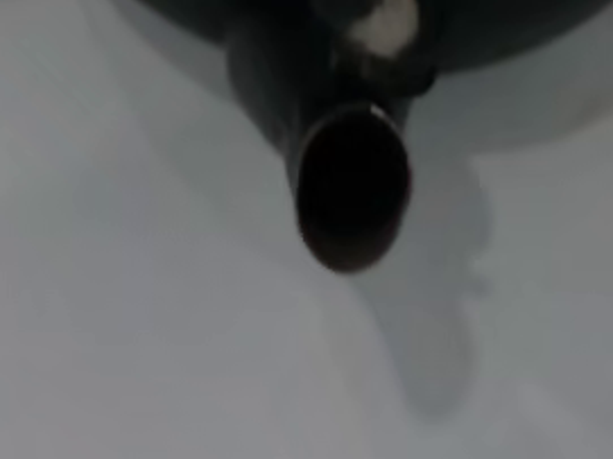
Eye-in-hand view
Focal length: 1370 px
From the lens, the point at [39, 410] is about 21.2 centimeters away.
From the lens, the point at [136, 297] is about 21.9 centimeters away.
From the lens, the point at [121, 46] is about 23.1 centimeters away.
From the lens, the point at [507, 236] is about 23.4 centimeters away.
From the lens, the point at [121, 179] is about 22.5 centimeters away.
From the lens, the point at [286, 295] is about 22.4 centimeters away.
